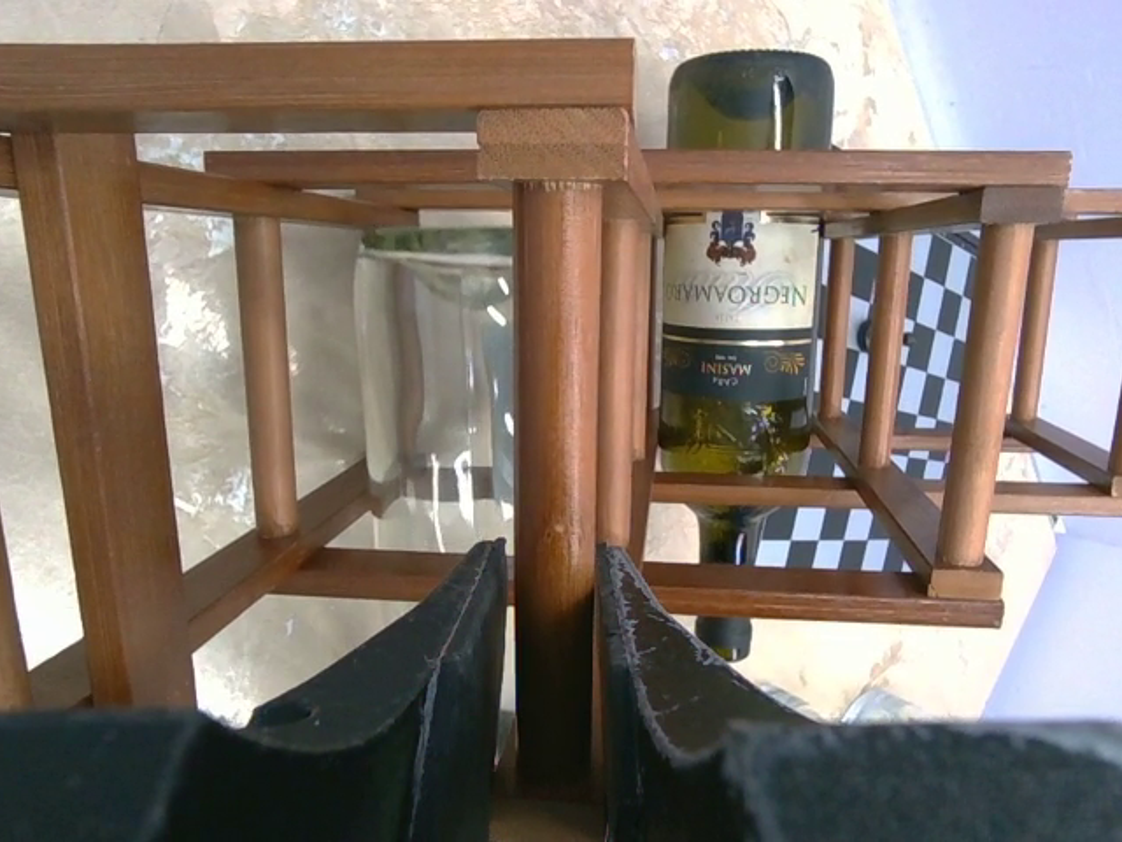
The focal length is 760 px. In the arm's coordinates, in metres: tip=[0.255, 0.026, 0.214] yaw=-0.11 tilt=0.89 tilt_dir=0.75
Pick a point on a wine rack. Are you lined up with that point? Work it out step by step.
Wine rack: pixel (18, 118)
Going straight down, the gripper lands at: (242, 402)
Gap right in the image ≈ -0.075 m
Gap up in the image ≈ 0.074 m
Image right, in the arm's axes = (cos(yaw), sin(yaw)) = (cos(-0.11), sin(-0.11)) = (0.994, -0.110)
Image up, in the arm's axes = (-sin(yaw), cos(yaw)) = (0.110, 0.994)
Move = gap right × image right + gap up × image up = -0.075 × (0.994, -0.110) + 0.074 × (0.110, 0.994) = (-0.066, 0.082) m
Target = tip + move = (0.255, 0.026) + (-0.066, 0.082) = (0.189, 0.108) m
Length of the move = √((-0.066)² + 0.082²) = 0.105 m
Lined up (within 0.02 m)? 0.105 ≥ 0.02, so no
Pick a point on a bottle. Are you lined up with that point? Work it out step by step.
Bottle: pixel (751, 97)
Going straight down, the gripper lands at: (242, 402)
Gap right in the image ≈ 0.173 m
Gap up in the image ≈ 0.124 m
Image right, in the arm's axes = (cos(yaw), sin(yaw)) = (cos(-0.11), sin(-0.11)) = (0.994, -0.110)
Image up, in the arm's axes = (-sin(yaw), cos(yaw)) = (0.110, 0.994)
Move = gap right × image right + gap up × image up = 0.173 × (0.994, -0.110) + 0.124 × (0.110, 0.994) = (0.186, 0.104) m
Target = tip + move = (0.255, 0.026) + (0.186, 0.104) = (0.441, 0.130) m
Length of the move = √(0.186² + 0.104²) = 0.213 m
Lined up (within 0.02 m)? 0.213 ≥ 0.02, so no
